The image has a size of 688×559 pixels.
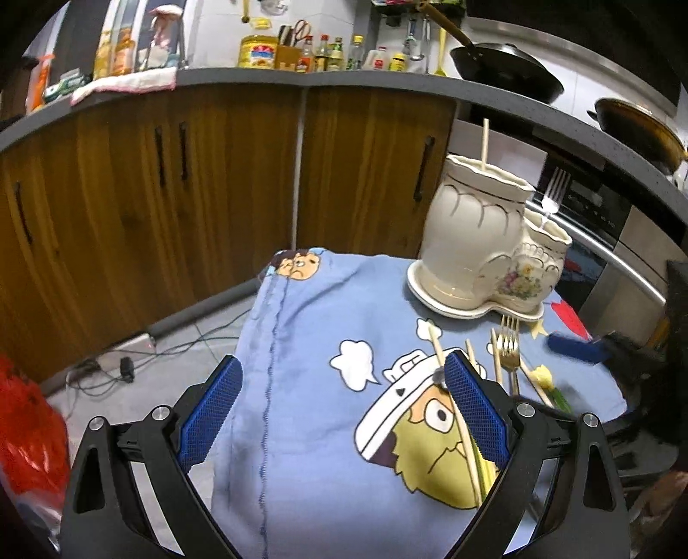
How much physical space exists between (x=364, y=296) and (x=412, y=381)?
100 millimetres

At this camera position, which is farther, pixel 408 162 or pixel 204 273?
pixel 204 273

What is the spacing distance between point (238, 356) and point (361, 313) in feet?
0.38

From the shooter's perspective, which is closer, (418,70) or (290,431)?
(290,431)

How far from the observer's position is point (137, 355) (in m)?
0.64

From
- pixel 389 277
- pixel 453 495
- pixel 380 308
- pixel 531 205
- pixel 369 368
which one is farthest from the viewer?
pixel 531 205

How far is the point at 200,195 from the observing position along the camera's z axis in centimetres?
60.6

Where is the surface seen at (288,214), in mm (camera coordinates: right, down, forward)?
(-191, -241, 879)

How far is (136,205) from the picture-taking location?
0.48m

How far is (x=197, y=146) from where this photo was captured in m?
0.52

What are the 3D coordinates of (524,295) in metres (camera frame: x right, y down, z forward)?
(0.188, 0.012, 0.231)

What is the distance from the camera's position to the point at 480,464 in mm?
137

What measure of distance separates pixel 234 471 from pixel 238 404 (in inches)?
1.93

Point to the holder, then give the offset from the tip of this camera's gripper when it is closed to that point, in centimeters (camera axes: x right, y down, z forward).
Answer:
[486,241], offset (11.5, -6.9, 5.9)

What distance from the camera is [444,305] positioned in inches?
9.54

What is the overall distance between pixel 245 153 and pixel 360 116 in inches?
12.82

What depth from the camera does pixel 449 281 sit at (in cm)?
23.0

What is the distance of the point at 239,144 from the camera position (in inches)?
23.96
